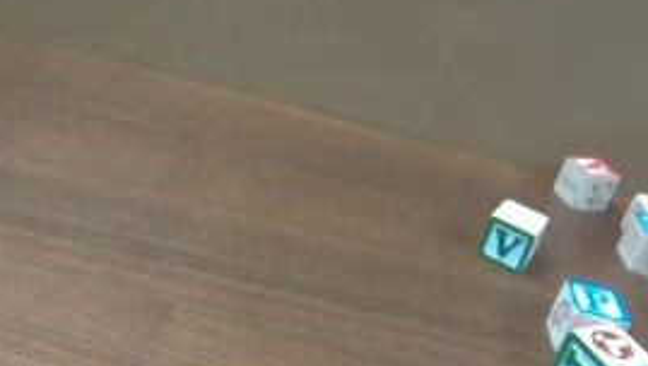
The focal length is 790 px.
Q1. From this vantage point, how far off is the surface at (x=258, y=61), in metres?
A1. ~0.624 metres

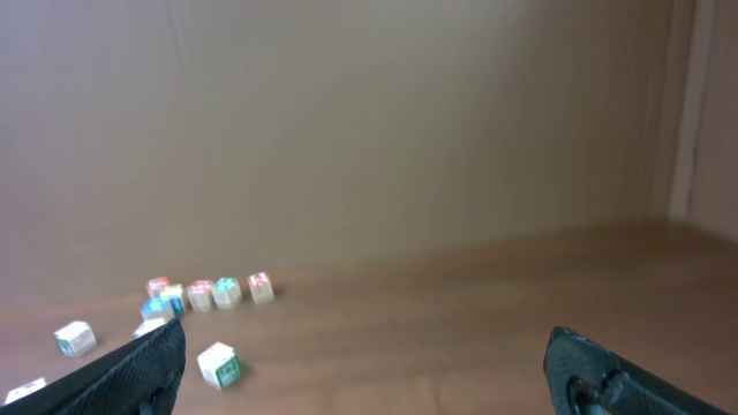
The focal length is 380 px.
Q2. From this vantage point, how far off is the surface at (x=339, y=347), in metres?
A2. ~0.442 metres

